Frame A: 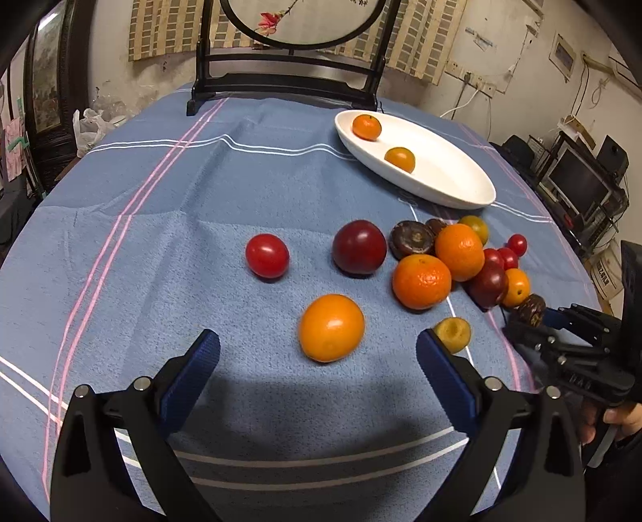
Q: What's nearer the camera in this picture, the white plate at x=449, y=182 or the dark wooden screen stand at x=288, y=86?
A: white plate
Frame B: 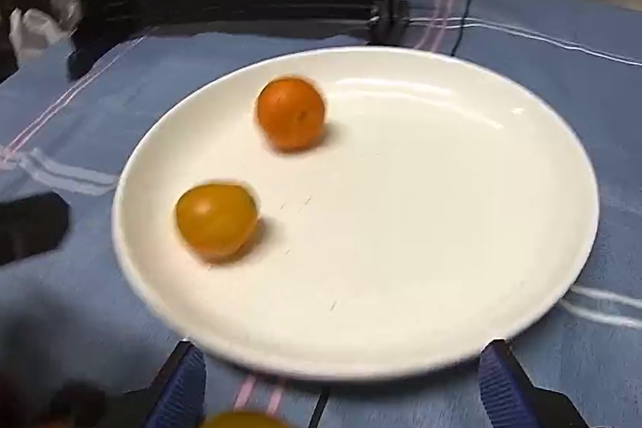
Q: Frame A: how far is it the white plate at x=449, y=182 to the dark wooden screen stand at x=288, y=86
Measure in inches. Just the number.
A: 13.6
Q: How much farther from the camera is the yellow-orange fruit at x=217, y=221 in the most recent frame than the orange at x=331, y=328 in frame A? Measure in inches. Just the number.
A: 3.6
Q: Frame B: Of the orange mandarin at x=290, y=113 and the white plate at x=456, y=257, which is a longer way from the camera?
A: orange mandarin
